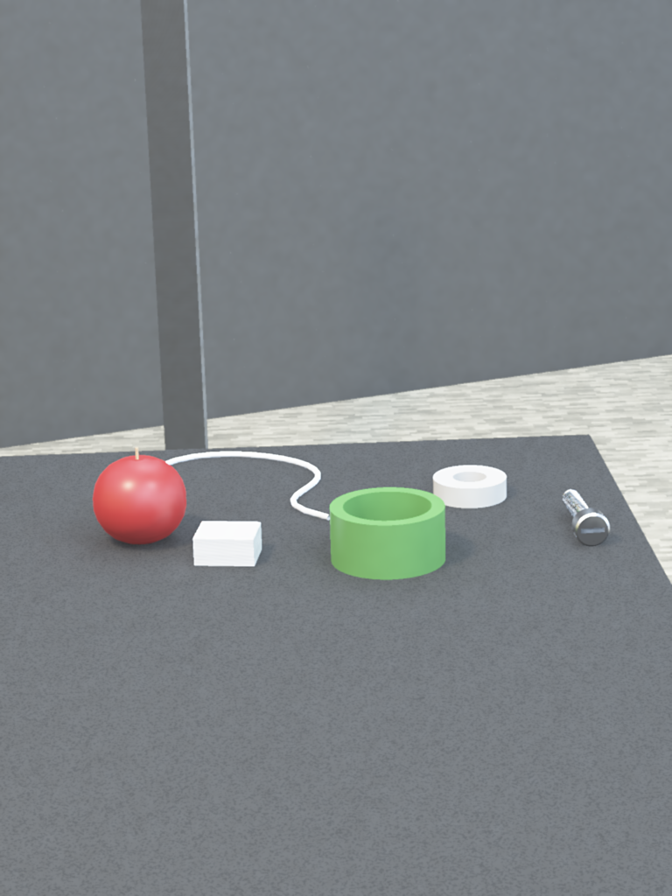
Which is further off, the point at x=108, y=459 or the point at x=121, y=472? the point at x=108, y=459
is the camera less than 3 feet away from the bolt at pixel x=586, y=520 nope
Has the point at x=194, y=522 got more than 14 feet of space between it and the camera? nope
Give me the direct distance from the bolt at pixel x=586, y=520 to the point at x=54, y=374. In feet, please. around 9.6 feet
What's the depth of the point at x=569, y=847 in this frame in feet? around 4.0 feet
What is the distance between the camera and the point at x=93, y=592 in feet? around 5.4 feet
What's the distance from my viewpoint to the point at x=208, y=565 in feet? around 5.6 feet
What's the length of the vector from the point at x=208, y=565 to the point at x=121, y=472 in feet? around 0.4 feet
